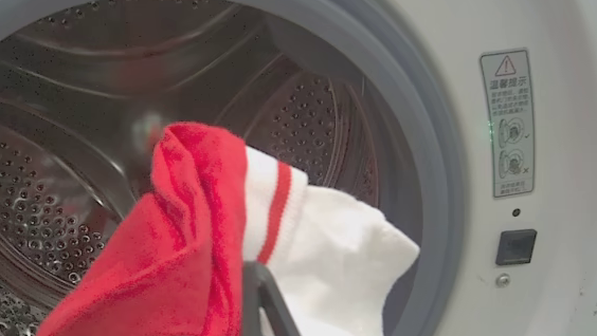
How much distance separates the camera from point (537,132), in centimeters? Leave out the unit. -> 27.0
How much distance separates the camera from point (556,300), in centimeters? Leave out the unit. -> 30.2
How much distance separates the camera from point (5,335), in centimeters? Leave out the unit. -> 31.2
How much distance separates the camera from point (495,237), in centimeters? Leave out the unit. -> 28.5
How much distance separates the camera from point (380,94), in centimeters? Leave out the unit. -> 23.9
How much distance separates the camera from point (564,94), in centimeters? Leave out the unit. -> 26.2
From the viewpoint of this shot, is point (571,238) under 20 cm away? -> No
